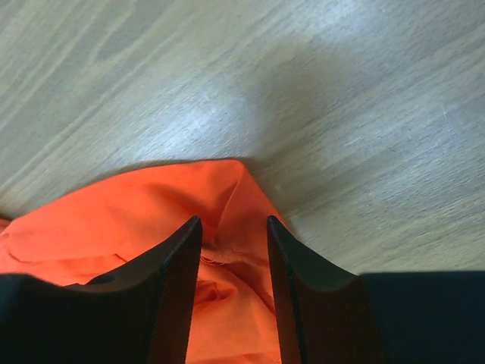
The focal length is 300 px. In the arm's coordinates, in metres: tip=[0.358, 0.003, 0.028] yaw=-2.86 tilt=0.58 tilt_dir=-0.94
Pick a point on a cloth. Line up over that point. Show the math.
Cloth: pixel (79, 236)
Where the gripper would land: (235, 216)
Offset right in the picture ≈ -0.094 m
Offset up in the picture ≈ -0.018 m
Picture right, in the arm's axes = (cos(yaw), sin(yaw)) = (cos(-2.86), sin(-2.86)) = (-0.961, -0.278)
Picture up, in the arm's axes = (-sin(yaw), cos(yaw)) = (0.278, -0.961)
Move = offset right × picture right + offset up × picture up = -0.094 × (-0.961, -0.278) + (-0.018) × (0.278, -0.961) = (0.085, 0.043) m
Goal = tip + move = (0.358, 0.003) + (0.085, 0.043) = (0.443, 0.046) m
Distance to move = √(0.085² + 0.043²) = 0.095 m
Lined up to begin with (within 0.02 m)? 0.095 ≥ 0.02, so no
